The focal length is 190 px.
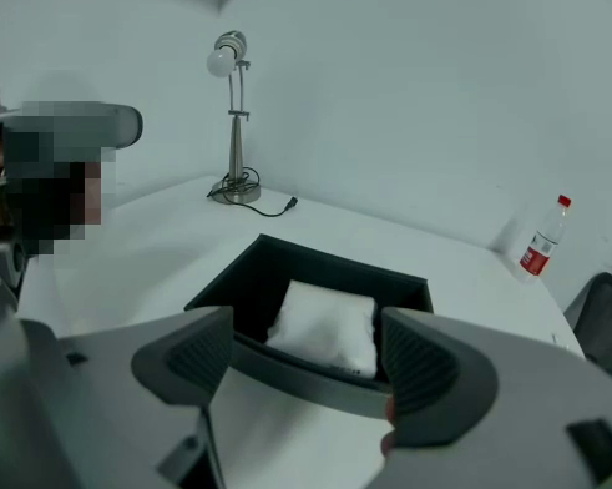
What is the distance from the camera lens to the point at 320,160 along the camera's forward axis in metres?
0.521

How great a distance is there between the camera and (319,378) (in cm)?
11.8

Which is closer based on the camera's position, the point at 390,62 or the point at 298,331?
the point at 298,331

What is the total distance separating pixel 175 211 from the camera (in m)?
0.437

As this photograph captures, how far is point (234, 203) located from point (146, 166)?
1.212ft

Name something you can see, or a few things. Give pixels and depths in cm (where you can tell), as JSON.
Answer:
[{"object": "desk lamp", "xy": [232, 124]}, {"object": "white tissue pack", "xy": [325, 326], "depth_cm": 17.2}, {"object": "black open container", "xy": [227, 278], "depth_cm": 17.5}, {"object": "red-capped bottle", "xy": [541, 235]}]

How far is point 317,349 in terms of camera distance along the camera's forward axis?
15.4 centimetres

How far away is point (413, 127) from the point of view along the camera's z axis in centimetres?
37.6

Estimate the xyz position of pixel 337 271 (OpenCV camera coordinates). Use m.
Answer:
(0.035, 0.031, 0.215)

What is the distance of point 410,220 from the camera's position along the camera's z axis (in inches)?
19.49

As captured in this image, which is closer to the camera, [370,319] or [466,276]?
[370,319]

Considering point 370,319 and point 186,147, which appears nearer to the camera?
point 370,319

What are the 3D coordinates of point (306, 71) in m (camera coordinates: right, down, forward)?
(0.003, -0.486, 0.400)

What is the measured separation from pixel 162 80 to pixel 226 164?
39.3cm

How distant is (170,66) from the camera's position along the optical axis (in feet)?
1.215

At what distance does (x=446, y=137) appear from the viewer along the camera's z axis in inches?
13.88

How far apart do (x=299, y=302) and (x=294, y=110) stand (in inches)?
21.16

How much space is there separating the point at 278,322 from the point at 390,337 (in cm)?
11.6
